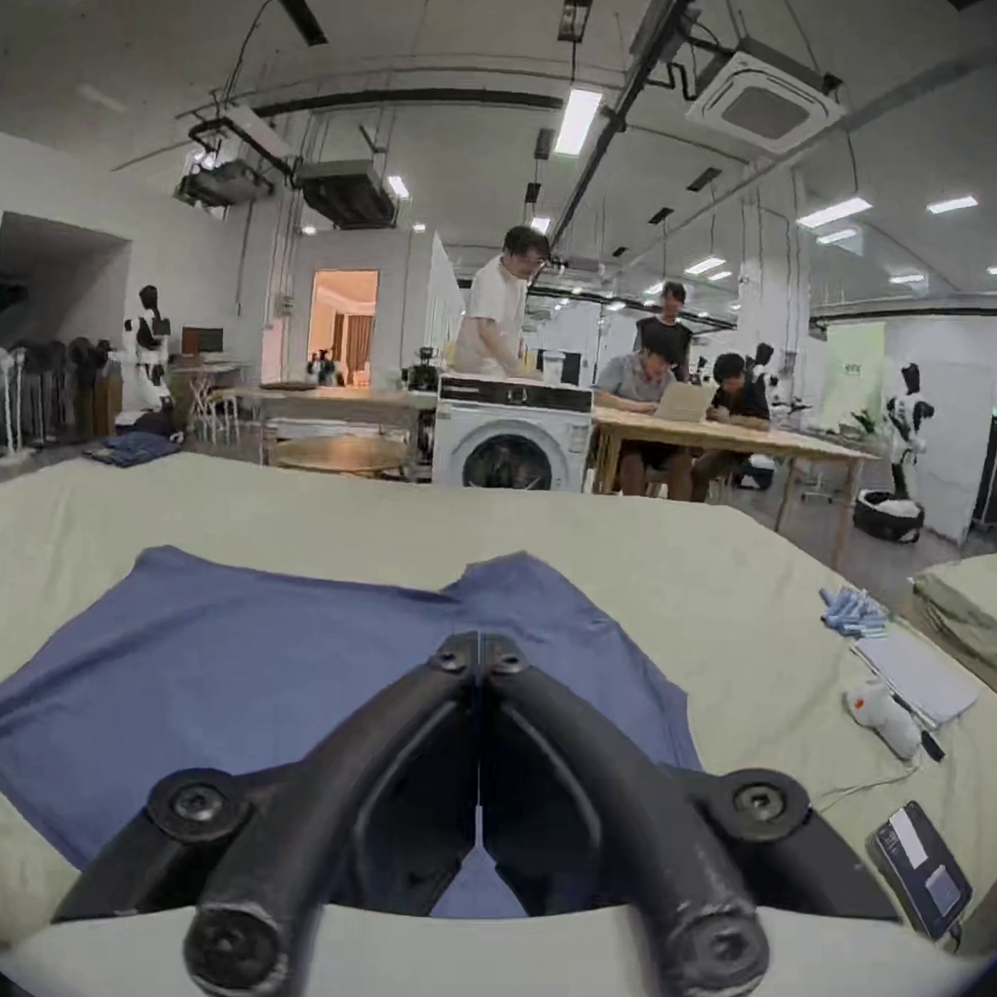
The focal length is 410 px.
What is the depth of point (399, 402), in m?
1.544
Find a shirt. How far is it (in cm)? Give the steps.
Position in the image: (499, 296)
Edge pixels: (466, 312), (520, 320)
Size in pixels = sqrt((520 - 466)**2 + (320 - 312)**2) = 55 px
Real size ~ 27.0 cm
Distance from the camera = focal length * real size / size in pixels = 410 * 27.0 / 55 = 201.3 cm
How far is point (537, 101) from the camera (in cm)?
291.2
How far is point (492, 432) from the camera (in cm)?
150.4
